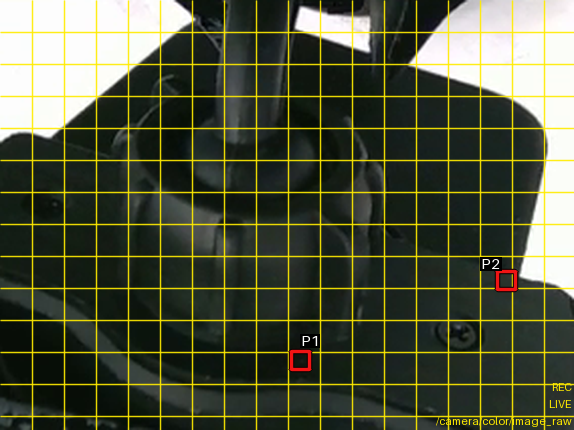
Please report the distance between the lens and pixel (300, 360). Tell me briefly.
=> 104 mm.
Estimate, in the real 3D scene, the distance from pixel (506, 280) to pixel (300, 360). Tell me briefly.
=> Best guess: 35 mm.
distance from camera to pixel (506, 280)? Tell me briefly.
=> Close to 118 mm.
